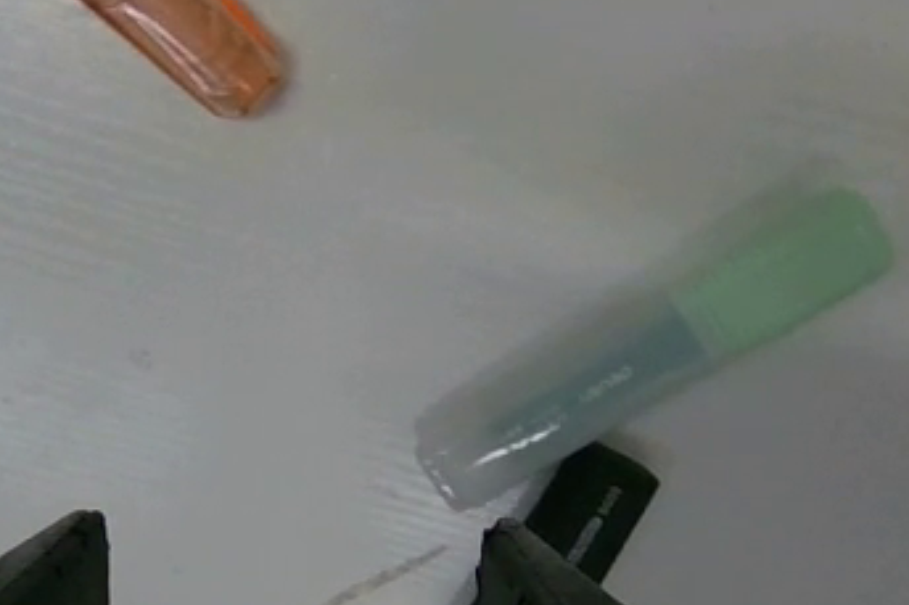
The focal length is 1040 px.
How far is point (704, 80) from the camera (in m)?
0.237
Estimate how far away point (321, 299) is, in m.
0.261
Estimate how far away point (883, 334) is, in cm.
25.4
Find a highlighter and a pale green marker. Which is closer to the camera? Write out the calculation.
Highlighter: at (590, 505), depth ≈ 26.1 cm
Pale green marker: at (786, 273), depth ≈ 23.6 cm
Comparison: 23.6 < 26.1
Closer: pale green marker
